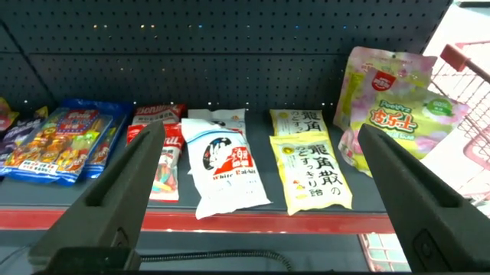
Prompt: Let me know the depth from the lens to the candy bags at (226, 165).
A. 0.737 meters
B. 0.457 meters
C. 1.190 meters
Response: B. 0.457 meters

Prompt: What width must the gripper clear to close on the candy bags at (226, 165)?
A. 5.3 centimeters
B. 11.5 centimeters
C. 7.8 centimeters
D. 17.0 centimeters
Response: B. 11.5 centimeters

